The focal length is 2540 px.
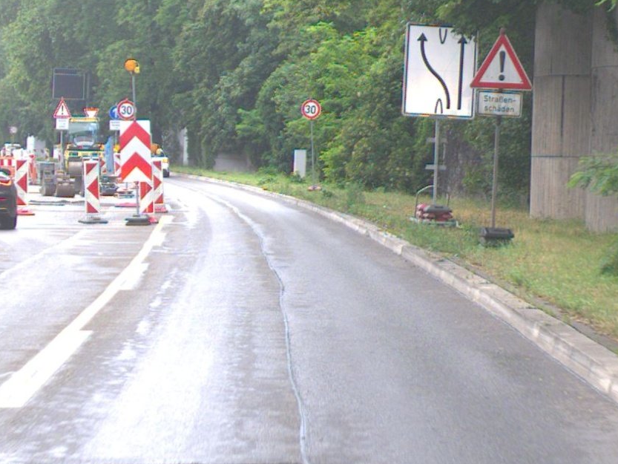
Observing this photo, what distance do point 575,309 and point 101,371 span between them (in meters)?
5.39

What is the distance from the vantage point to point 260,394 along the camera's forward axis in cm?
1523

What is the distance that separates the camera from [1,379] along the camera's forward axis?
630 inches

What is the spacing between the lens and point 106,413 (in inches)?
560

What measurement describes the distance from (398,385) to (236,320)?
5.78 m

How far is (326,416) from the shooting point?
14.2 m

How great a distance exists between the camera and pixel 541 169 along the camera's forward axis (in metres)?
53.3

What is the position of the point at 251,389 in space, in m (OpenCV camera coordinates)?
(-0.35, 0.96, 15.63)

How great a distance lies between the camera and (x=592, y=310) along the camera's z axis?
20921 mm

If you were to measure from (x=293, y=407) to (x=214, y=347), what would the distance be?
4.25m

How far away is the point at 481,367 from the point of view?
1712 cm

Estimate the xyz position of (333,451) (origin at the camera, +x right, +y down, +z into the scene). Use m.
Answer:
(0.12, 1.08, 12.64)

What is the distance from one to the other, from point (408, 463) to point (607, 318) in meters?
8.06

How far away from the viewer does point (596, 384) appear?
52.9 ft

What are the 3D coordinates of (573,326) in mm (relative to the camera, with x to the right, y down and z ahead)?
(1996, 708, 19210)

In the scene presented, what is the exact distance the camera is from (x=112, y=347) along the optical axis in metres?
18.7
